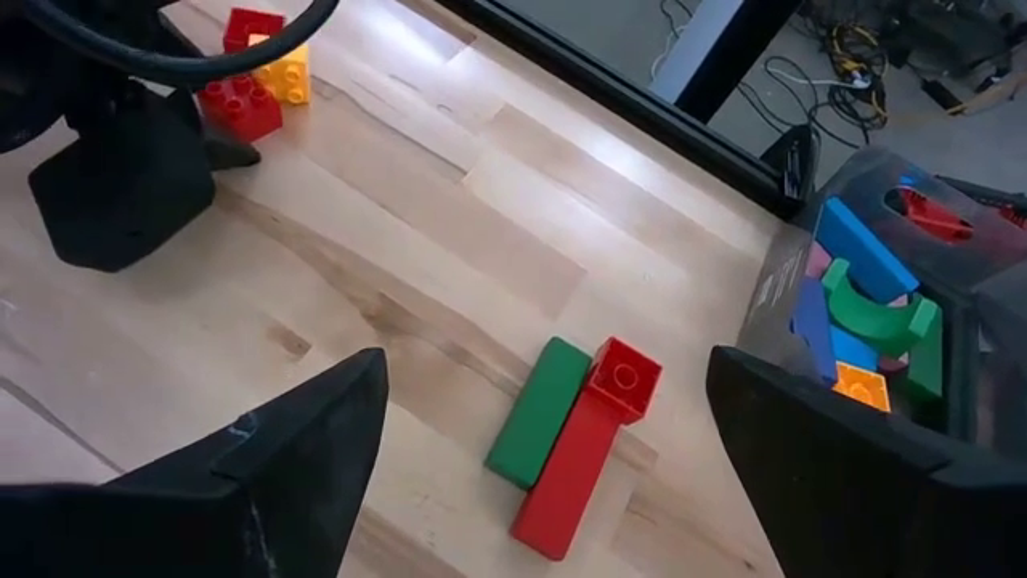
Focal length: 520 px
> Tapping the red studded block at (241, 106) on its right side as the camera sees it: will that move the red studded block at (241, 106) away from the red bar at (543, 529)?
Yes
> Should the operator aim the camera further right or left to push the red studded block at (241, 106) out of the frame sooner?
Right
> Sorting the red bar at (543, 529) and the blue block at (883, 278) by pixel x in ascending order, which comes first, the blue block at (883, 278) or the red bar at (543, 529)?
The red bar
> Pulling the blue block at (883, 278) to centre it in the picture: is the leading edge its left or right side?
Left
